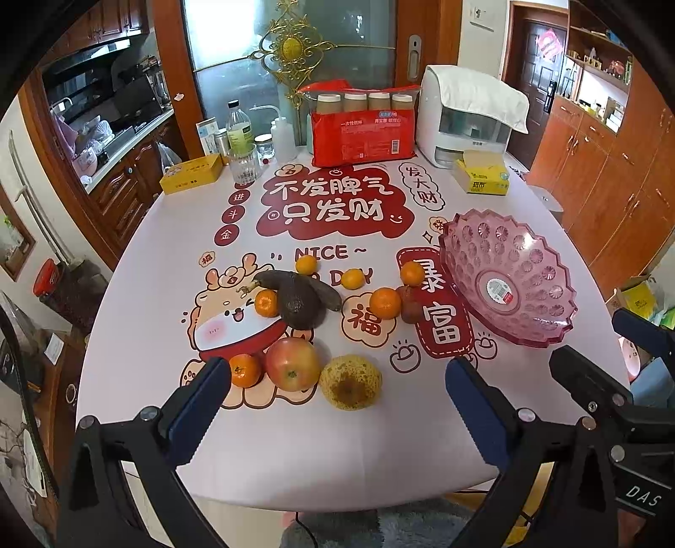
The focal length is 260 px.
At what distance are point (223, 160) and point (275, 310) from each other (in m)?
0.569

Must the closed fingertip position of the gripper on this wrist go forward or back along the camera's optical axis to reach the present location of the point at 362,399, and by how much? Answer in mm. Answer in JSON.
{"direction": "forward", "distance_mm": 133}

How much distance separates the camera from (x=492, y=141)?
0.531 metres

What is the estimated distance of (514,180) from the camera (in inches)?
24.09

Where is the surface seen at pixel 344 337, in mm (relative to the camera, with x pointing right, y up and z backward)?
(12, -71, -356)

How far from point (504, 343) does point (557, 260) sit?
20.3cm

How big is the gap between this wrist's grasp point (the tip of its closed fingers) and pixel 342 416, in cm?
20.5

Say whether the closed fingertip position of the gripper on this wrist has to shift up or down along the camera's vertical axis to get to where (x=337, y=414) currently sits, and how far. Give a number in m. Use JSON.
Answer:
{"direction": "down", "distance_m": 0.125}

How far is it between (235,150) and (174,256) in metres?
0.358

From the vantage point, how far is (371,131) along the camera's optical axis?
0.557 meters

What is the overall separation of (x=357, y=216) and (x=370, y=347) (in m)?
0.275

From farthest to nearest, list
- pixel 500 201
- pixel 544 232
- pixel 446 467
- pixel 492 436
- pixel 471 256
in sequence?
pixel 500 201 → pixel 544 232 → pixel 471 256 → pixel 446 467 → pixel 492 436

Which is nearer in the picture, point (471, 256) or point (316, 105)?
point (471, 256)

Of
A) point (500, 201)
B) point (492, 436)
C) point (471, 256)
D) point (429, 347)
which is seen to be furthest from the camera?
point (500, 201)

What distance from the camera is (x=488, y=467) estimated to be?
231 millimetres

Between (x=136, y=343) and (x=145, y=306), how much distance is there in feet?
0.249

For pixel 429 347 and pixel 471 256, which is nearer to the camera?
pixel 429 347

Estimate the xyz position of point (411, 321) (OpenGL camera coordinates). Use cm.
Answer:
(10.7, -5.0, -35.4)

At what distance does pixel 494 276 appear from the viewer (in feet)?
1.324

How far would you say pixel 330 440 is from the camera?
27.4 cm

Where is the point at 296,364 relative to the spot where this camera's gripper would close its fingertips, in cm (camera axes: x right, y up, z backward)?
(-4.4, -5.4, -15.0)

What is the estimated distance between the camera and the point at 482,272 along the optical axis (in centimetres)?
40.8

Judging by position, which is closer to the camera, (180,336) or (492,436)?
(492,436)

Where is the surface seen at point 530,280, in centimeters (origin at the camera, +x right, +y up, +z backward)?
(35.9, 1.1, -38.1)

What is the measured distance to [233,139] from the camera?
0.590 metres

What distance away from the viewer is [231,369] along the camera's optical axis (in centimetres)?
29.6

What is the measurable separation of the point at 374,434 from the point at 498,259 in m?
0.375
